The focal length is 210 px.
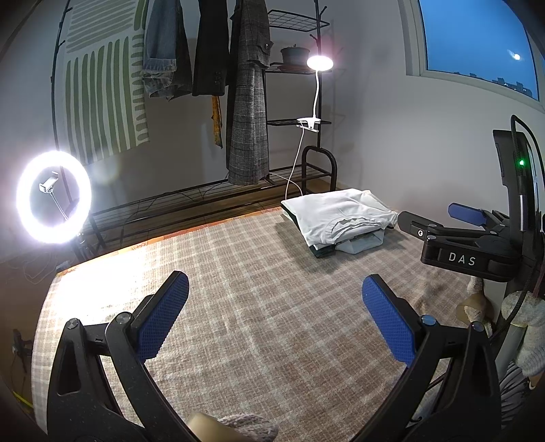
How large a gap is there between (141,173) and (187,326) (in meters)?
1.364

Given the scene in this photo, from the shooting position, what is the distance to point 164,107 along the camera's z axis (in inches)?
45.48

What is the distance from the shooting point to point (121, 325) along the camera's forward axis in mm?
56

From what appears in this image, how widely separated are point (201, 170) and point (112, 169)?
0.706m

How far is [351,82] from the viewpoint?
125.3 cm

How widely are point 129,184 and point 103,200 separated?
0.267 m

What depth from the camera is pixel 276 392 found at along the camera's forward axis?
0.670 feet

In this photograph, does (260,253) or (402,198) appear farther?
(402,198)

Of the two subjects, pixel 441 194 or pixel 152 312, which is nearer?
pixel 152 312

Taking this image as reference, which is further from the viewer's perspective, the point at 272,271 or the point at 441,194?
the point at 441,194

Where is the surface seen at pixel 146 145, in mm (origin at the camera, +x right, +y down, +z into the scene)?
(-891, -486, 1219)

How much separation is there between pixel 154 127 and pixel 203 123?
1.188 feet

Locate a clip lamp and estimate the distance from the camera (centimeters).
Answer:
(319, 63), 69.0 centimeters

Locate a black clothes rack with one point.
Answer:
[204, 201]

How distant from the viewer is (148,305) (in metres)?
0.074

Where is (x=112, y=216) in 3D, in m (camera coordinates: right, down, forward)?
(-0.874, 0.010, 0.891)

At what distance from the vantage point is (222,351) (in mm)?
264

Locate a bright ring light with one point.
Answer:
(53, 197)

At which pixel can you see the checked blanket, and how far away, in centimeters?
(255,289), 38.0 centimeters

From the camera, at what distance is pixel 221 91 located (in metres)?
0.622

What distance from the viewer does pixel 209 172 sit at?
59.49 inches
